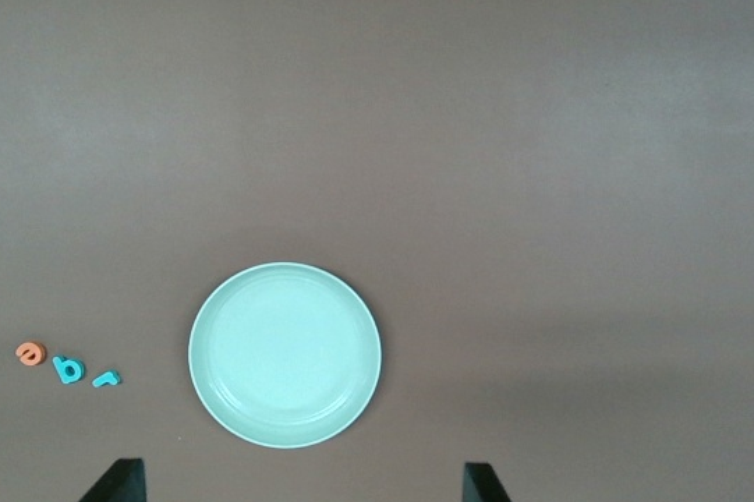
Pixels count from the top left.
the blue plate, width
Measure in inches. Tell me briefly.
Answer: I'd put it at 7.8 in.
